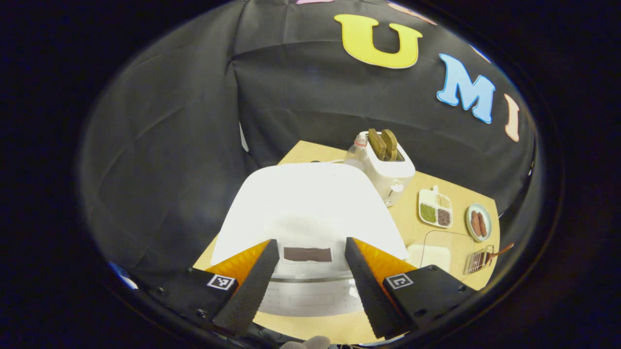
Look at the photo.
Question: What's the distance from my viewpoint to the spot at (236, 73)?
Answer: Maybe 17.8 inches.

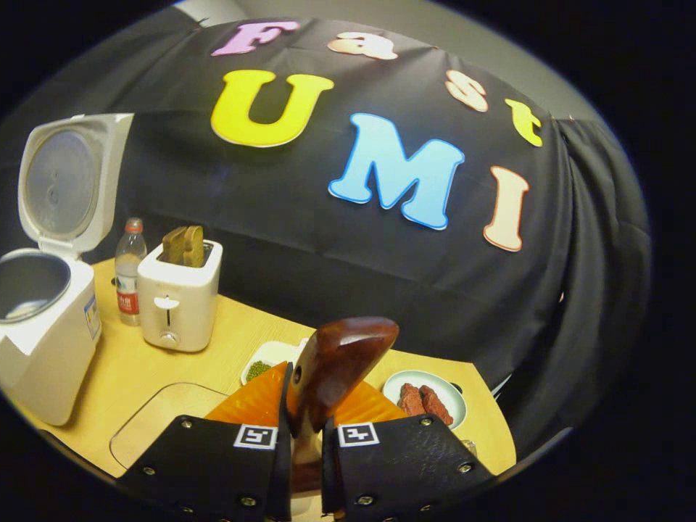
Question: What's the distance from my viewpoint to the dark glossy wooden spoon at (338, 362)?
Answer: Maybe 2.6 inches.

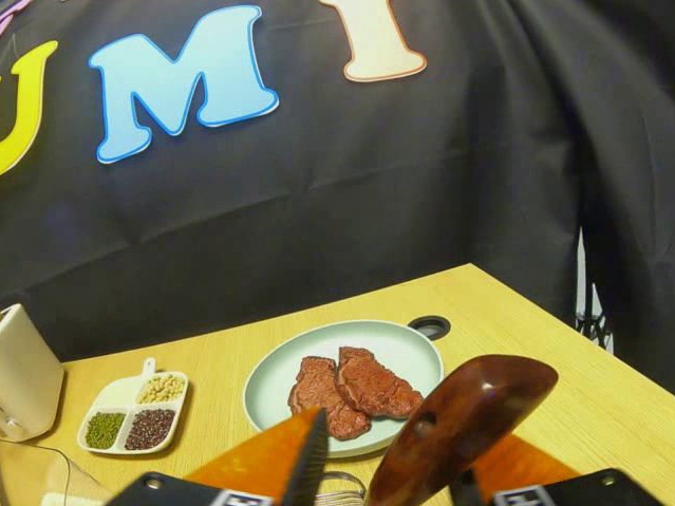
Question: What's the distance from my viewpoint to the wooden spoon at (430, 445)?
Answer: Maybe 3.0 inches.

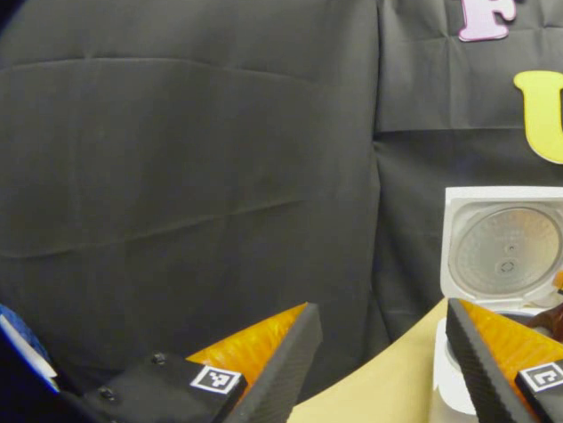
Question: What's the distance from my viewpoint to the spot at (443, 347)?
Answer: Maybe 14.3 inches.

